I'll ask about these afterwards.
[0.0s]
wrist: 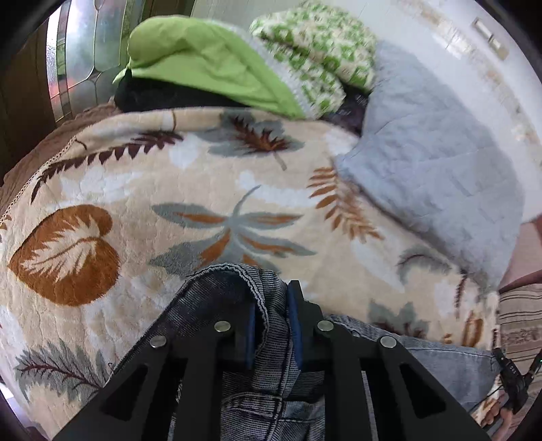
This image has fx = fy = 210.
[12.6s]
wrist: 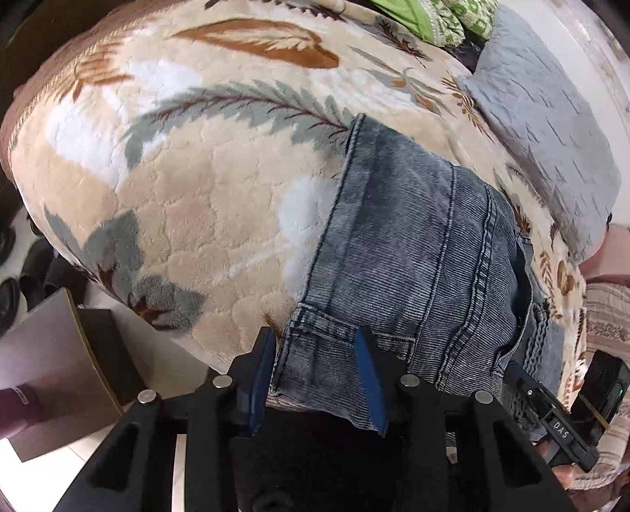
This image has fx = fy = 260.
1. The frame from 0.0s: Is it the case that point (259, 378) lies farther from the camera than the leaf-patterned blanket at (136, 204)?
No
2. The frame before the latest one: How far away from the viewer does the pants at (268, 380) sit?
In camera coordinates, the pants at (268, 380) has a depth of 0.088 meters.
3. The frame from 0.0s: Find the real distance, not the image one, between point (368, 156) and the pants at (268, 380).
A string stretched from point (368, 156) to the pants at (268, 380) would measure 0.395 meters.
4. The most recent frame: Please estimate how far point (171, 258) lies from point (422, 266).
Measured point to point, point (171, 258) and point (422, 266) are 0.131 meters apart.
